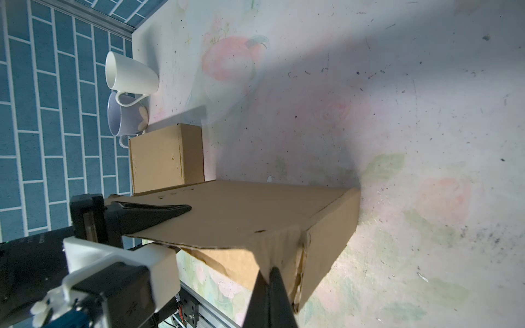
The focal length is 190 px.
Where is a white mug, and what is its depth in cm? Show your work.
Pixel: (130, 76)
Edge pixels: (108, 86), (144, 65)
Apparent span = sqrt((144 - 108)^2 + (86 - 65)^2) = 42 px
True span ≈ 10.6 cm
Depth = focal length * true span / apparent span = 190 * 10.6 / 42 = 48.0 cm
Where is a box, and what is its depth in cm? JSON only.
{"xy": [165, 151], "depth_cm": 42.8}
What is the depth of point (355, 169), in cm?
24.3
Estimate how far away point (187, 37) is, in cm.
43.7
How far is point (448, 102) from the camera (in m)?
0.189
